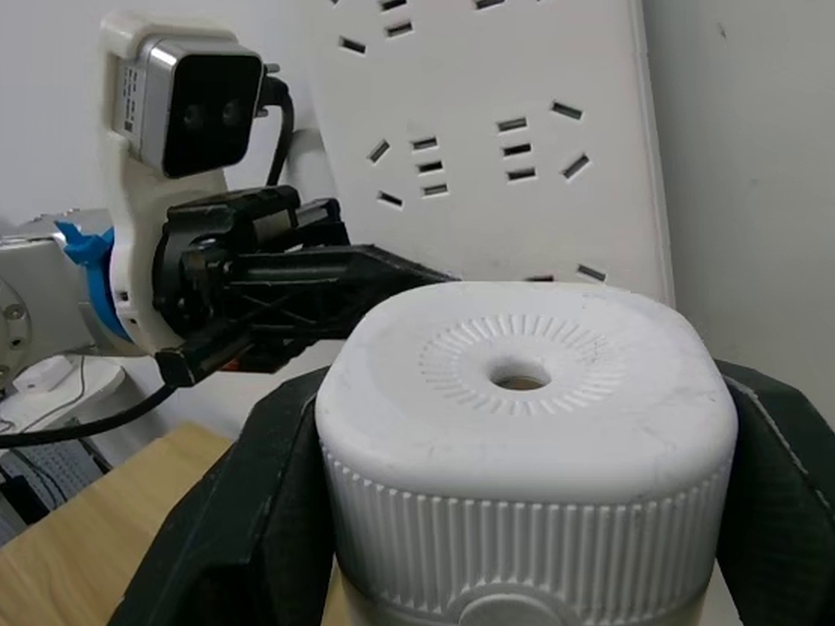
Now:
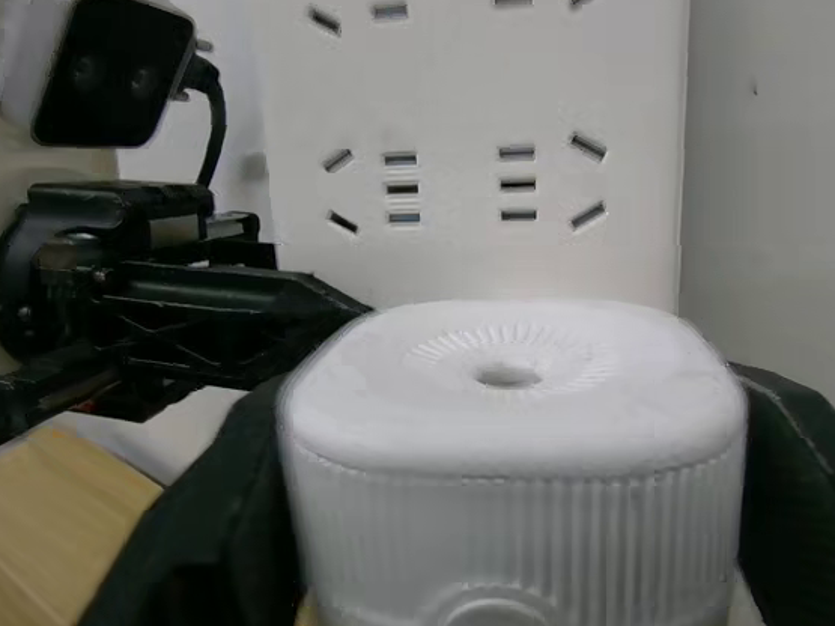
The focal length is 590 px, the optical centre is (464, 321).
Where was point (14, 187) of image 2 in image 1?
[158, 212]
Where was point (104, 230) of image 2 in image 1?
[222, 234]
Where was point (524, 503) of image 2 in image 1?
moved
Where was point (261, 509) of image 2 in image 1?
on the gripper
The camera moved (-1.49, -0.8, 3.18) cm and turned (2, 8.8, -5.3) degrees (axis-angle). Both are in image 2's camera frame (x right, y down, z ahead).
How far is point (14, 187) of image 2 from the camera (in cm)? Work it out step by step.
Match in image 1: (158, 212)
Lens distortion: too large to triangulate
Depth by eye ≈ 13.4 cm
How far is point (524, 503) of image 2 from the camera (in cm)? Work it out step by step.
Match in image 1: it moved, so can't triangulate
Depth by eye ≈ 5.9 cm
